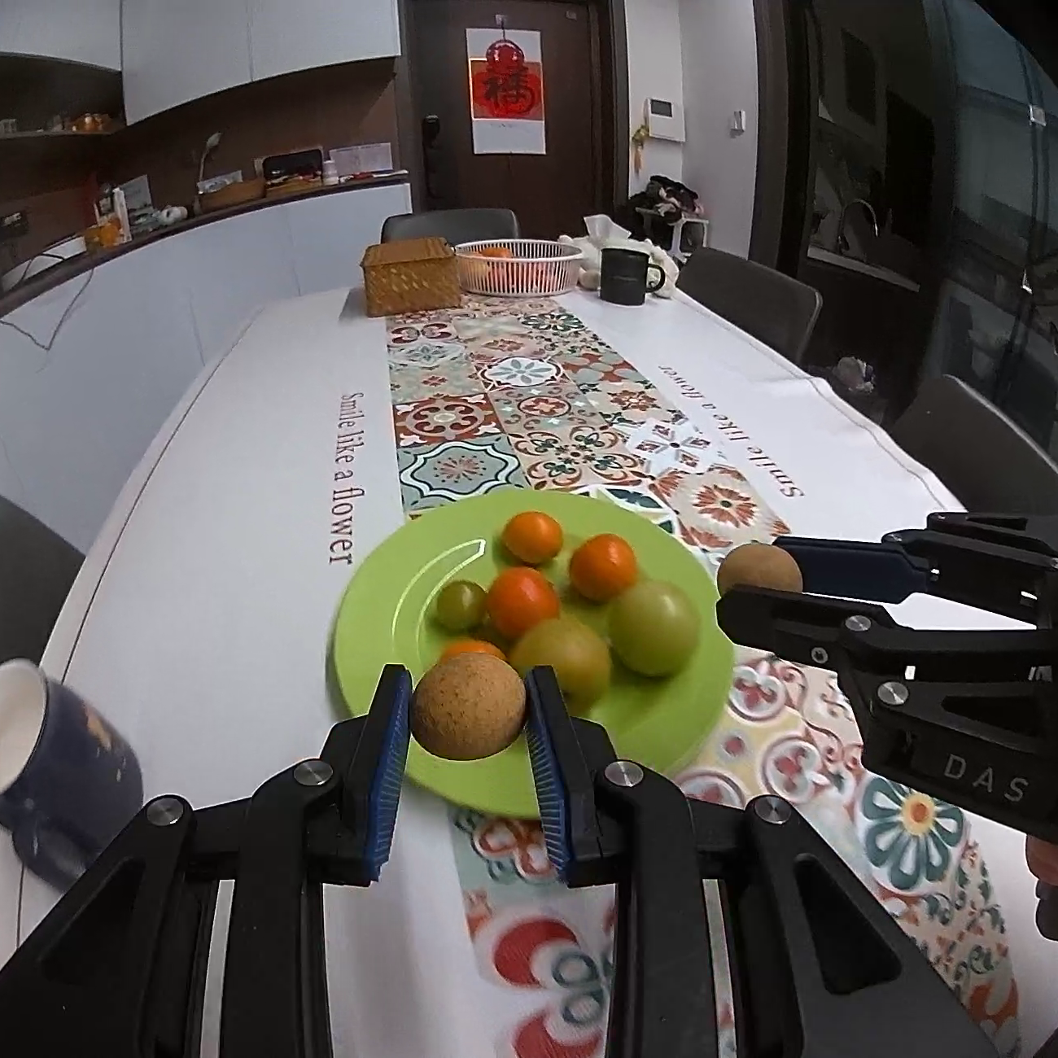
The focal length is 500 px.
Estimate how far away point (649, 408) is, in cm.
47.6
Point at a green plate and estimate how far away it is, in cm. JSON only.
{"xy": [656, 721], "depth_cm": 22.0}
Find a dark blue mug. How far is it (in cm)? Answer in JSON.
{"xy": [81, 798], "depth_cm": 15.8}
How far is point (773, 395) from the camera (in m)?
0.51
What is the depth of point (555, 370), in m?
0.55
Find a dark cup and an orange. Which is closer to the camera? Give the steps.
Dark cup: at (624, 269), depth: about 73.1 cm
Orange: at (601, 567), depth: about 26.8 cm
Compare the depths: 26.8 < 73.1
Closer: orange
